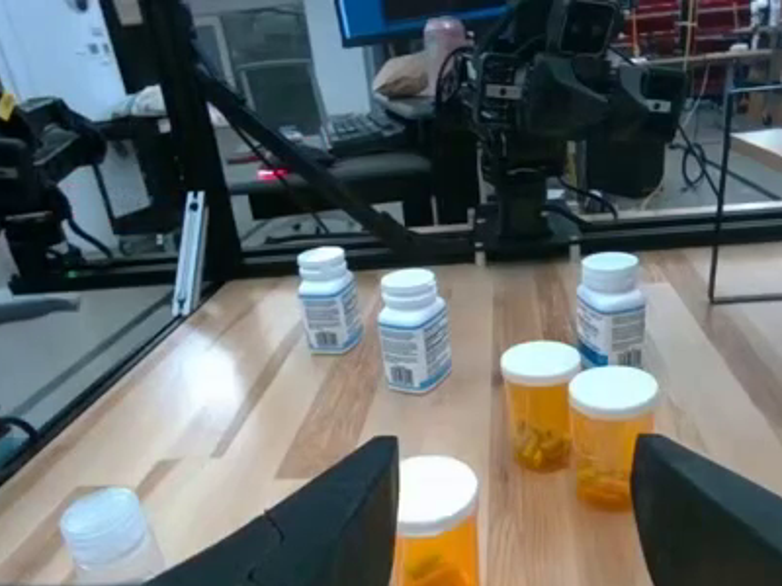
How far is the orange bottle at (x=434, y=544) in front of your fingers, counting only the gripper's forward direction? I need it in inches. 4.6 inches
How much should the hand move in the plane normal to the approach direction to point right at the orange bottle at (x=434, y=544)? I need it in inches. left: 0.8 inches and down: 4.1 inches
